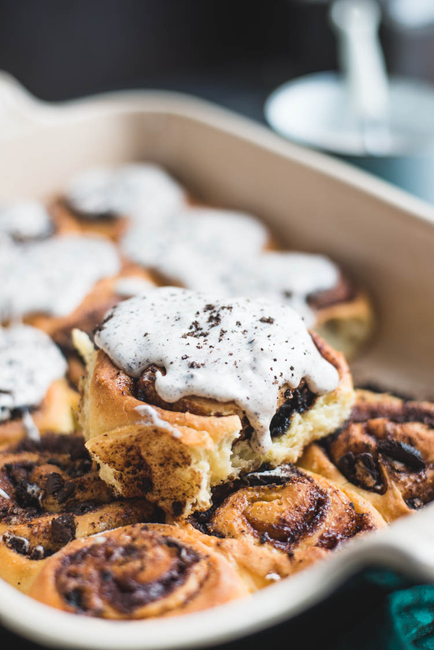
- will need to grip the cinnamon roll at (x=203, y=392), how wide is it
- Roughly 0.080 metres
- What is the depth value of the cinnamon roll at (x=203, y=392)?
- Roughly 0.281 metres
